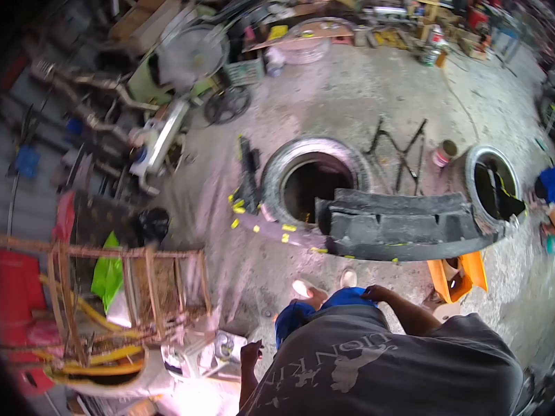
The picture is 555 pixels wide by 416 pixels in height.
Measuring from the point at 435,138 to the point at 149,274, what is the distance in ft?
7.292

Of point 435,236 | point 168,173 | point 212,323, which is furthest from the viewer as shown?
point 168,173

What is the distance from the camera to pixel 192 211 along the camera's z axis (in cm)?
176.8

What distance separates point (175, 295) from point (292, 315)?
4.459 ft

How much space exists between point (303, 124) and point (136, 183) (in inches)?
69.40

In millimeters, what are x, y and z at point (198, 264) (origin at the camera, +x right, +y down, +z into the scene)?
(-662, 462, 1644)

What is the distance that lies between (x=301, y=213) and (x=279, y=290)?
0.587m

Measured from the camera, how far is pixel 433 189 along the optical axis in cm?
132.9

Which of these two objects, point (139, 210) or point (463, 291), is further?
point (139, 210)

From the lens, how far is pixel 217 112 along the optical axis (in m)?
1.811

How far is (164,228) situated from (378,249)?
1.791 metres

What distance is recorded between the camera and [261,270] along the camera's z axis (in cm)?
150.8

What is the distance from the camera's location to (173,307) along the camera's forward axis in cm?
151.9

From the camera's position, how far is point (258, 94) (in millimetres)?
1811

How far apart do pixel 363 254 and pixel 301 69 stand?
1846 millimetres

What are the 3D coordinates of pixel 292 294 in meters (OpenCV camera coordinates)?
(0.100, 0.618, 1.431)

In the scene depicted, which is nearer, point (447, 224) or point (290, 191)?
point (447, 224)

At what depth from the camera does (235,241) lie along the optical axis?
157.1 cm

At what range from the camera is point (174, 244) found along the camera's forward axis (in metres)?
1.778

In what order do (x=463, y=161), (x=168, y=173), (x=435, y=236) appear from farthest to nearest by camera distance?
(x=168, y=173)
(x=463, y=161)
(x=435, y=236)

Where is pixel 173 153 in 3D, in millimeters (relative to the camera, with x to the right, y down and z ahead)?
(-1001, -515, 1813)

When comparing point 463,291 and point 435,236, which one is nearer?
point 435,236

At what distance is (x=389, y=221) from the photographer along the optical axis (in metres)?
0.902
